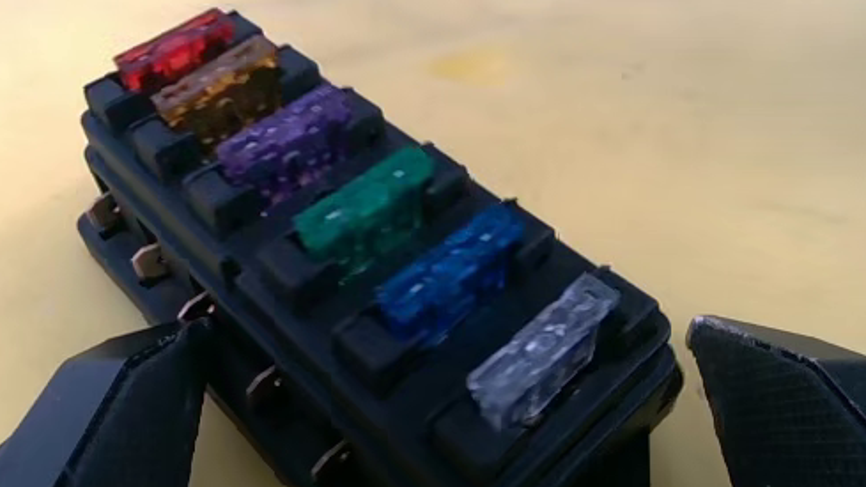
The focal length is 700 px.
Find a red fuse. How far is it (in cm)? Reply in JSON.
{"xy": [177, 52], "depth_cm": 11.7}
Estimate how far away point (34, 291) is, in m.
0.128
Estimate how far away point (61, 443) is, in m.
0.064
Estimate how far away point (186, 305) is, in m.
0.107
